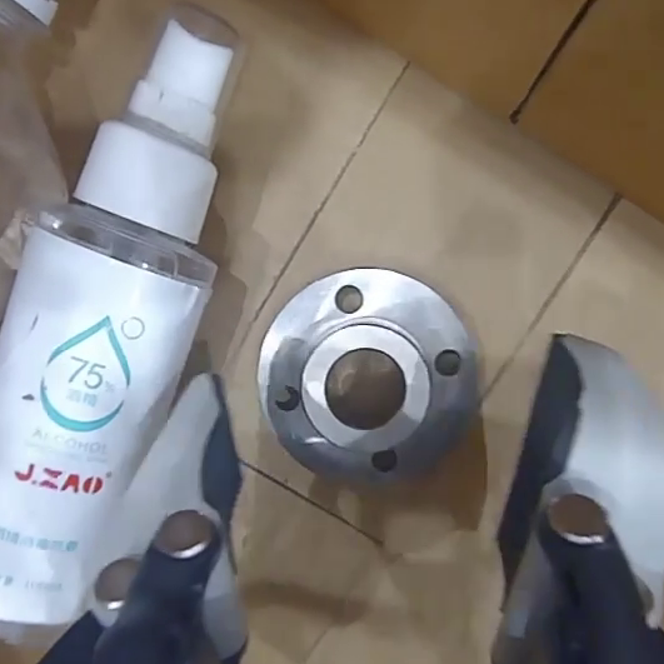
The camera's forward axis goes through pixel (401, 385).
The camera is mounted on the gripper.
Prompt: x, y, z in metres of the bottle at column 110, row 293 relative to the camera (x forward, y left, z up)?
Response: (0.119, 0.057, 0.017)

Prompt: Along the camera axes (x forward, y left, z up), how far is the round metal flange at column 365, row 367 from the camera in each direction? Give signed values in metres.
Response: (0.154, 0.007, 0.003)

